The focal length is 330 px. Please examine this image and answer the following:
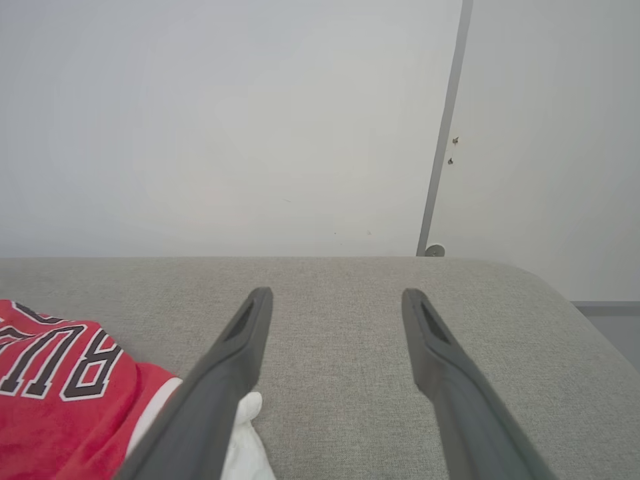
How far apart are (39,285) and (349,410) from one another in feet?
1.24

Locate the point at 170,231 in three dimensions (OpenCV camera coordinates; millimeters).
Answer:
(-267, -15, 605)

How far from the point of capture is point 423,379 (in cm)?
8.4

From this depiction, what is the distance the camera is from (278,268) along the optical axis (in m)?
0.42

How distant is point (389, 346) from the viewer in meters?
0.31

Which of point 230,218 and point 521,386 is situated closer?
point 521,386

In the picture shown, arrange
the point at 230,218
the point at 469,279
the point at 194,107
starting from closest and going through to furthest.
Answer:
the point at 469,279 → the point at 194,107 → the point at 230,218

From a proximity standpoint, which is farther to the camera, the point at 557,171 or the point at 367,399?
the point at 557,171

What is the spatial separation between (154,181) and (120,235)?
0.13 metres

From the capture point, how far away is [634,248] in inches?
28.98

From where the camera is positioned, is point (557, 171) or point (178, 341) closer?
point (178, 341)

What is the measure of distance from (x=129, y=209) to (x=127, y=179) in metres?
0.06

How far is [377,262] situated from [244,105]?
0.31m

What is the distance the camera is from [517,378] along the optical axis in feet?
0.91

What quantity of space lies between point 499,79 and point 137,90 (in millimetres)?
577

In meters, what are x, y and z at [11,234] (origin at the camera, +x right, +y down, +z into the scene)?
(-0.548, -0.010, 0.592)

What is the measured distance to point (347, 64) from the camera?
47.6 cm

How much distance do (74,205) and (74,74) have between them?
21.6cm

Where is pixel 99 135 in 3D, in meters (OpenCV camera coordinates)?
(-0.336, -0.160, 0.513)

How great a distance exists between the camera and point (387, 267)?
428 mm

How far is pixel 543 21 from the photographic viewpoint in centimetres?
50.2

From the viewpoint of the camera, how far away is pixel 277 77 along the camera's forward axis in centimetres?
48.2

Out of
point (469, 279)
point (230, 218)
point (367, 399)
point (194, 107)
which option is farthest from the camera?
point (230, 218)
